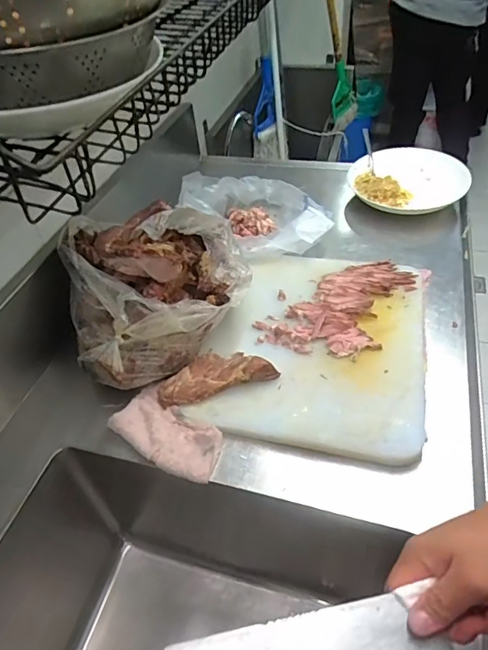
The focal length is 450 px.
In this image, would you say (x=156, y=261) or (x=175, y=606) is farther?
(x=175, y=606)

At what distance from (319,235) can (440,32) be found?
170.3 centimetres

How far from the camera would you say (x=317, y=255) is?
2.999ft

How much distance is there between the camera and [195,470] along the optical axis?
1.958 ft

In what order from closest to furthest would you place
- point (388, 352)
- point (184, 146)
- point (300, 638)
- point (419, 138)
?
point (300, 638)
point (388, 352)
point (184, 146)
point (419, 138)

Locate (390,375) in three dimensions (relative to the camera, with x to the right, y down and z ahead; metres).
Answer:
(0.216, 0.074, 0.668)

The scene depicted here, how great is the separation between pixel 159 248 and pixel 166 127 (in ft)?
2.69

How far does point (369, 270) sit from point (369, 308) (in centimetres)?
9.5

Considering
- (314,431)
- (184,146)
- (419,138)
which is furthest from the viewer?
(419,138)

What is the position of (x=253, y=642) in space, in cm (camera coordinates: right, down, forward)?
(0.7, 22.8, 32.4)

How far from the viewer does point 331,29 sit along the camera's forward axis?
1578mm

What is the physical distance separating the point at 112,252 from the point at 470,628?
0.61 m

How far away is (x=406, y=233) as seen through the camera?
937mm

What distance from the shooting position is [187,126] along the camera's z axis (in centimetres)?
145.8

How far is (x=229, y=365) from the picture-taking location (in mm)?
669

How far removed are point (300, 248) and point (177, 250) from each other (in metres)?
0.26

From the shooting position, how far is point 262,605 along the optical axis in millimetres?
800

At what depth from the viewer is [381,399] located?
0.63m

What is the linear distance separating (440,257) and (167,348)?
1.905ft

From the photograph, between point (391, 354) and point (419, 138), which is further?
point (419, 138)

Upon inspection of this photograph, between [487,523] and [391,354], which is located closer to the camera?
[487,523]

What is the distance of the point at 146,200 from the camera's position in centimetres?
110.2

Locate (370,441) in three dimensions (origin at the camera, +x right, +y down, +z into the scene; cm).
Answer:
(16.8, 15.4, 59.7)
